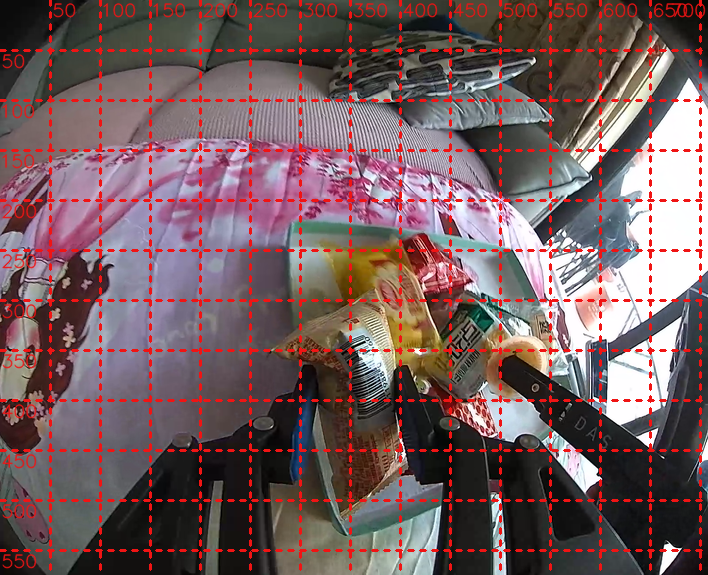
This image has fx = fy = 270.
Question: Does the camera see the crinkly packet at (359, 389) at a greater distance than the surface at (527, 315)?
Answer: no

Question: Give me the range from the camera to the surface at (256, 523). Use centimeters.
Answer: about 4.1 centimetres

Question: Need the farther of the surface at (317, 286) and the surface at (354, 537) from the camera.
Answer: the surface at (317, 286)

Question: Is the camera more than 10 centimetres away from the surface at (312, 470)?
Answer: yes

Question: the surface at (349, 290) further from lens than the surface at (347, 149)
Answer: no

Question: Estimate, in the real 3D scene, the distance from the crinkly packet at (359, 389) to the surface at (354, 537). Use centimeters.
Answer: about 13.3 centimetres

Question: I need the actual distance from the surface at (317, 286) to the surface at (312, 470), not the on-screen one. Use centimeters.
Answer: about 13.6 centimetres

